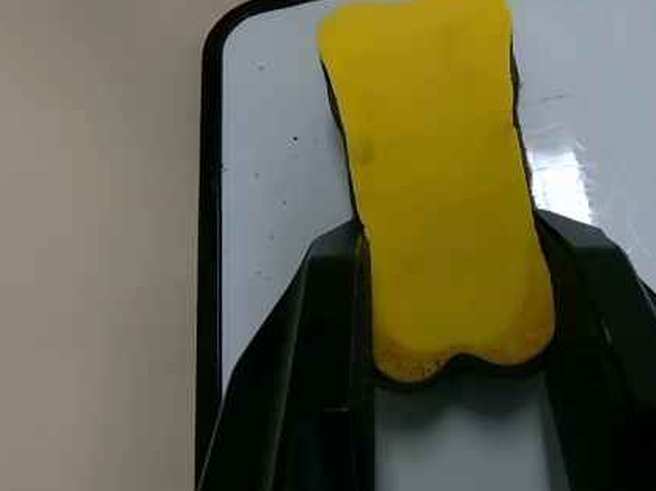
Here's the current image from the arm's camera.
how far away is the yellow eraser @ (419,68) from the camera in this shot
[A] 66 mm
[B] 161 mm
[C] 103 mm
[C]
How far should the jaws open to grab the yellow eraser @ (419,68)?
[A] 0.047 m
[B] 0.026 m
[B]
